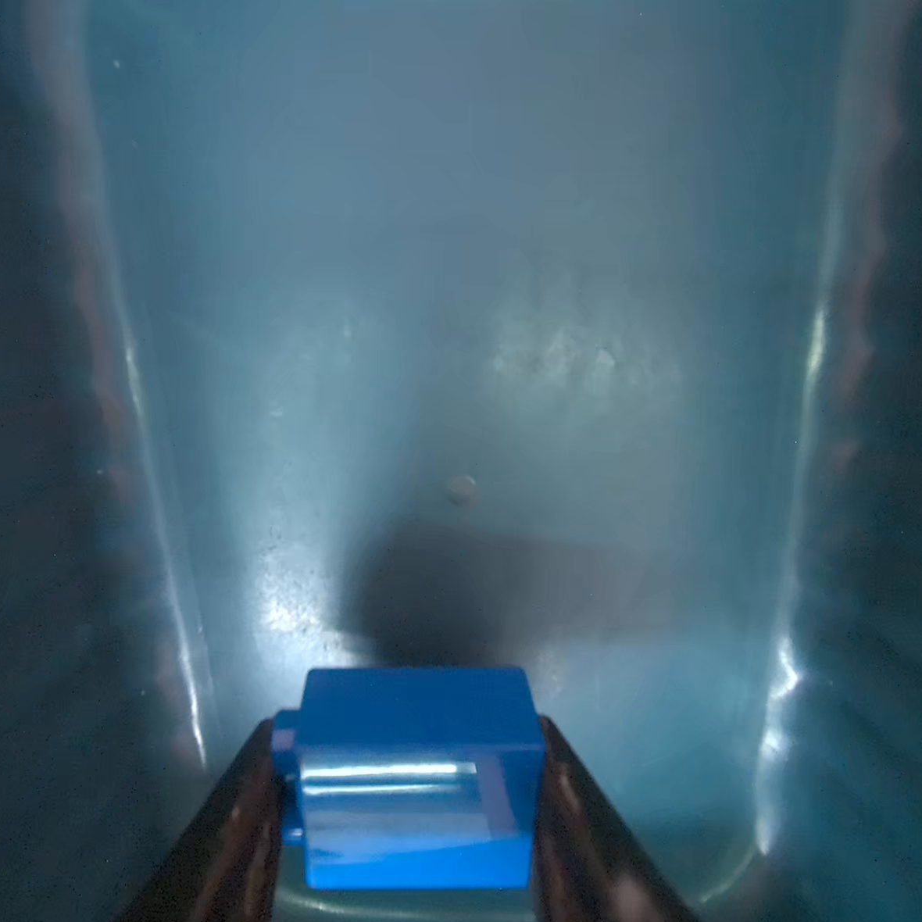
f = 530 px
Query: sideways offset the blue lego vs gripper
Give it in mm. Reply in plain English.
Result: 2 mm to the right, approximately.
Query: Range to the blue lego in mm? Reply in plain English.
Result: Maybe 81 mm.
